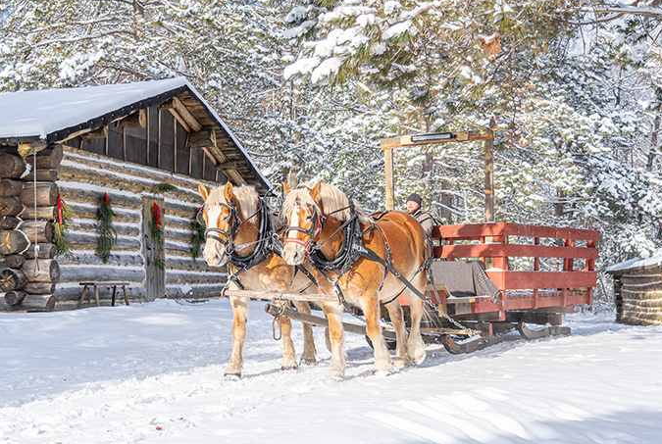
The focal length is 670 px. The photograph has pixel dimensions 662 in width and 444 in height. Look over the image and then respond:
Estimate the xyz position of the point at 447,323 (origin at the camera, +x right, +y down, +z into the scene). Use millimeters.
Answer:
(1617, 1413, 9311)

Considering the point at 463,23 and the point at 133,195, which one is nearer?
the point at 463,23

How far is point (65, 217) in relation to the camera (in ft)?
43.0

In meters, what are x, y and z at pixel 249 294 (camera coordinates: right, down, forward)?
(-0.85, 0.76, 6.99)

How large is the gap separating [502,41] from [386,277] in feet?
16.3

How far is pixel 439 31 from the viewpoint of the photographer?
956 centimetres

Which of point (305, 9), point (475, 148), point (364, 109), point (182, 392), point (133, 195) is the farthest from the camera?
point (364, 109)

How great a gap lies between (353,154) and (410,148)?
125 inches

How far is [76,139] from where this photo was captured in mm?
13658

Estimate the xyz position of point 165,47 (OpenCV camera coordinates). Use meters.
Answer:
(-5.94, -6.26, 23.99)

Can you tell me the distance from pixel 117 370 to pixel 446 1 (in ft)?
19.5

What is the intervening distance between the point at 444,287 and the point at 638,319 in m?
8.72

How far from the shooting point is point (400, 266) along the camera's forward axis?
758 centimetres

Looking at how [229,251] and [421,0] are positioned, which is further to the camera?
[421,0]

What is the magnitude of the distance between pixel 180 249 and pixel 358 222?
448 inches

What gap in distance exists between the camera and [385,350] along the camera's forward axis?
22.8 ft

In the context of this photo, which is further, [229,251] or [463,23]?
[463,23]

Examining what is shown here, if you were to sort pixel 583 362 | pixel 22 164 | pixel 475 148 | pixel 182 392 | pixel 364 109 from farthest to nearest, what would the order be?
pixel 364 109, pixel 475 148, pixel 22 164, pixel 583 362, pixel 182 392

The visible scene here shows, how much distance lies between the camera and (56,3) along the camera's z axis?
23.7 metres

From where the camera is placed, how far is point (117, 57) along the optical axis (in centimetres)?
2239

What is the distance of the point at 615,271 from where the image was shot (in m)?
16.4

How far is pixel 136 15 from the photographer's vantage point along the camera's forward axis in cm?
2489

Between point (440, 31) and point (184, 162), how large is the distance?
9830 mm
